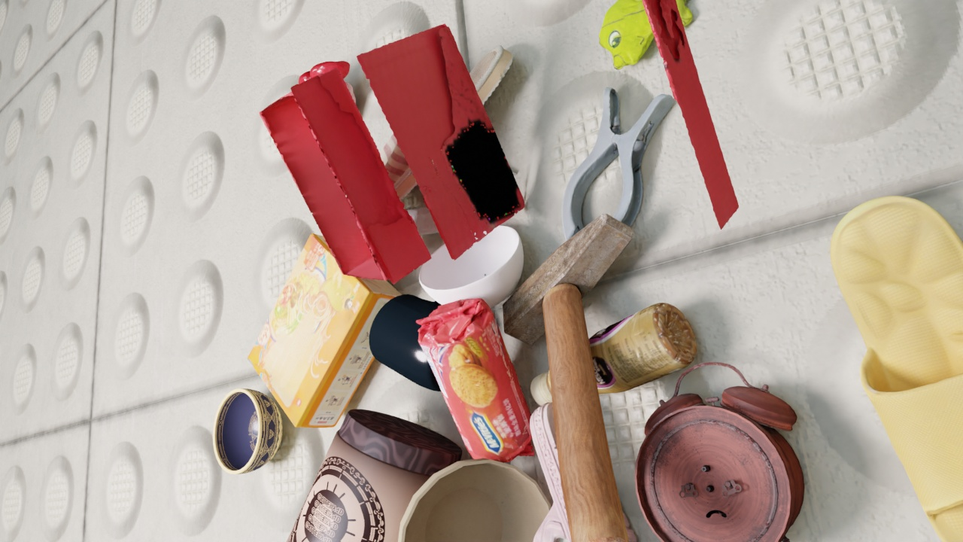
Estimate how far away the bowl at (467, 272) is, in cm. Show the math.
Edges: (418, 270), (522, 270)
Real size: about 10.9 cm
Size in pixels = 522 - 418 = 104 px
Focal length: about 690 px
Distance = focal length * real size / size in pixels = 690 * 10.9 / 104 = 72.3 cm
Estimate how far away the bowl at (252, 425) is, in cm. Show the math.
Edges: (242, 388), (242, 473)
Real size: about 11.8 cm
Size in pixels = 473 - 388 = 85 px
Distance = focal length * real size / size in pixels = 690 * 11.8 / 85 = 95.8 cm
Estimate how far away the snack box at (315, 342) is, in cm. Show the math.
Edges: (371, 279), (295, 427)
Real size: about 20.9 cm
Size in pixels = sqrt((371 - 295)^2 + (427 - 279)^2) = 166 px
Distance = focal length * real size / size in pixels = 690 * 20.9 / 166 = 86.9 cm
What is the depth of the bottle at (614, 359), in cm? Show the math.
Edges: (531, 391), (692, 327)
Real size: about 15.8 cm
Size in pixels = sqrt((692 - 531)^2 + (391 - 327)^2) = 173 px
Distance = focal length * real size / size in pixels = 690 * 15.8 / 173 = 63.0 cm
